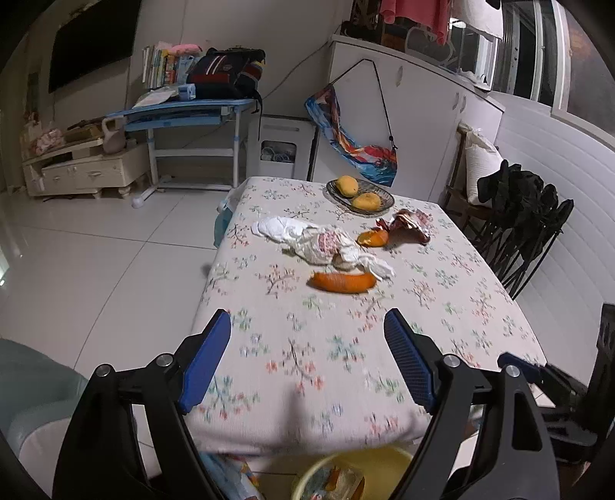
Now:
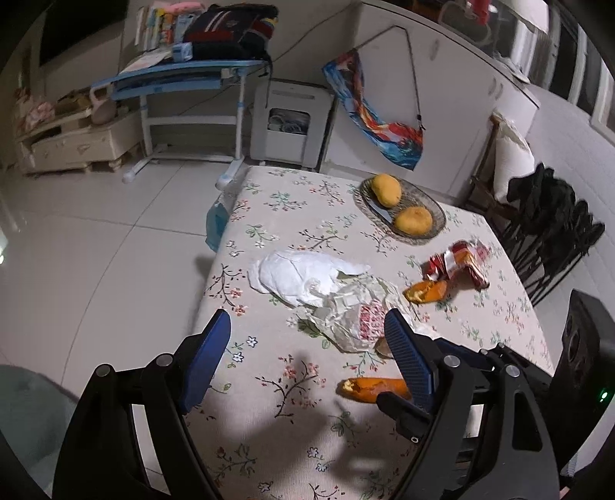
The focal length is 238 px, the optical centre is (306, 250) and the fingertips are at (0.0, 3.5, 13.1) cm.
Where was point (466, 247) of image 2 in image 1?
[405, 212]
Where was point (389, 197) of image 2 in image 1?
[348, 189]
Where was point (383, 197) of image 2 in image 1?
[344, 190]
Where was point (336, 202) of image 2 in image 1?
[309, 195]
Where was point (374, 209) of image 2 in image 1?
[337, 198]
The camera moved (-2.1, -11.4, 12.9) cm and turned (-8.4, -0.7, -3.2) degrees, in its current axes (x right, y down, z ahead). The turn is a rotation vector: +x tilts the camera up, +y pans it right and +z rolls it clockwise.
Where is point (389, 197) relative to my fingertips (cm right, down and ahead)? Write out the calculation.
Match in image 1: (348, 189)
Lens distortion: small
Without the rotation = (348, 189) rotated by (8.4, 0.7, 3.2) degrees = (358, 153)
Disparity in y = 153 - 197 = -44 px
Pixels from centre = 153 - 250 = -97 px
Depth = (focal length * move down - pixels from centre * move ahead) / disparity = (238 * (-11.4) - (-97) * 12.9) / (-44) = (-2713.2 - (-1251.3)) / (-44) = -1461.9 / (-44) = 33.2 cm
Right of the camera ≈ 12.4 cm
Down from the camera ≈ -7.9 cm
Offset = (right, down, depth) - fingertips = (12.4, -7.9, 33.2) - (0.0, 3.5, 13.1) = (12.4, -11.4, 20.1) cm
Between the fingers? no
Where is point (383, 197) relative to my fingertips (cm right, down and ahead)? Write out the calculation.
Match in image 1: (344, 190)
Lens distortion: small
Without the rotation = (344, 190) rotated by (8.4, 0.7, 3.2) degrees = (353, 153)
Disparity in y = 153 - 197 = -44 px
Pixels from centre = 153 - 250 = -97 px
Depth = (focal length * move down - pixels from centre * move ahead) / disparity = (238 * (-11.4) - (-97) * 12.9) / (-44) = (-2713.2 - (-1251.3)) / (-44) = -1461.9 / (-44) = 33.2 cm
Right of the camera ≈ 11.5 cm
Down from the camera ≈ -7.7 cm
Offset = (right, down, depth) - fingertips = (11.5, -7.7, 33.2) - (0.0, 3.5, 13.1) = (11.5, -11.2, 20.1) cm
Between the fingers? no
